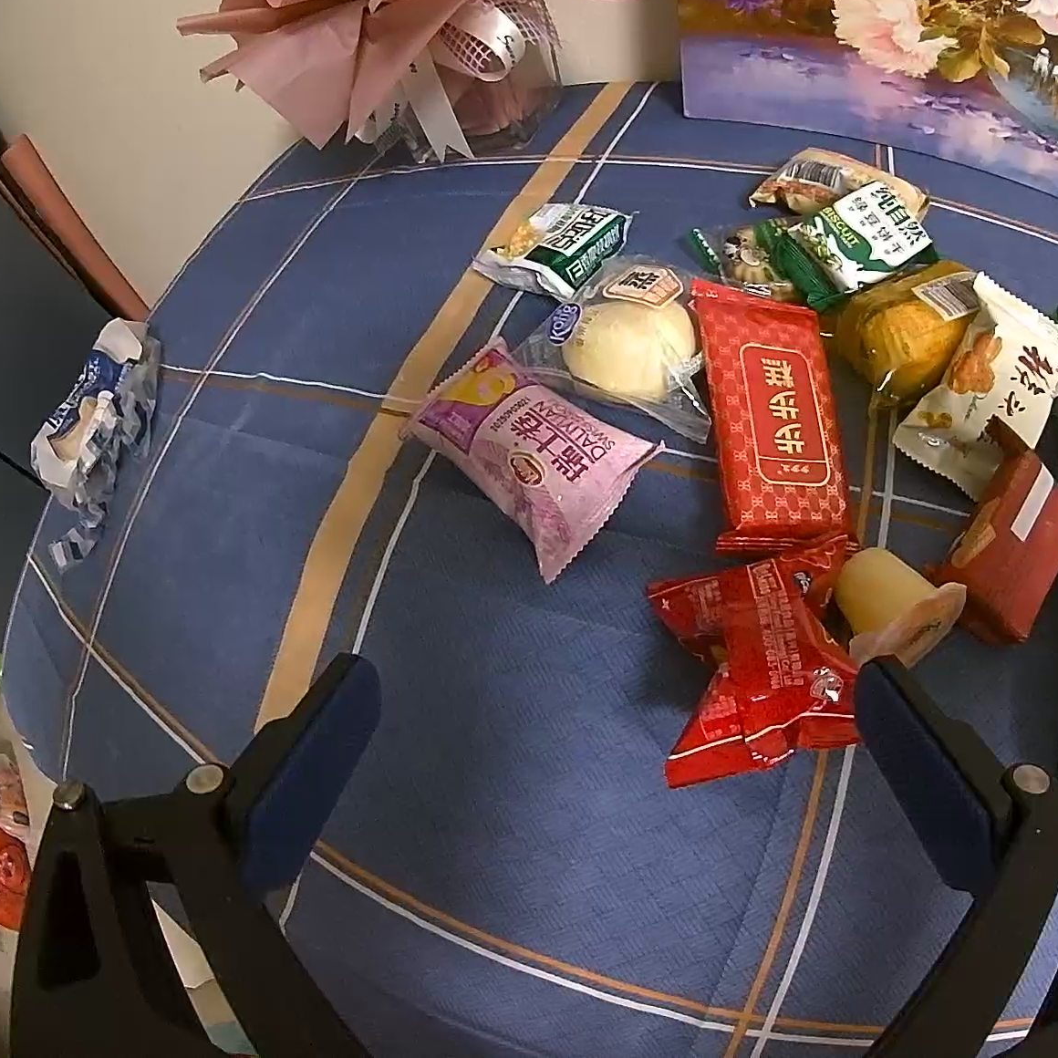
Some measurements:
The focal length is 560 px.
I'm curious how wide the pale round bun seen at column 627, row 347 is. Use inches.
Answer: roughly 2.0 in
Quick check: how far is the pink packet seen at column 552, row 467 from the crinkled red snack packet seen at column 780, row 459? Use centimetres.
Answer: roughly 8.4 cm
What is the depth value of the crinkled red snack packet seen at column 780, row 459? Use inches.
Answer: roughly 7.9 in
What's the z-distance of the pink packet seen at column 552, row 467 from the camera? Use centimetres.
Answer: roughly 20.0 cm
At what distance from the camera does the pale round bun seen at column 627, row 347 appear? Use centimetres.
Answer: roughly 20.6 cm
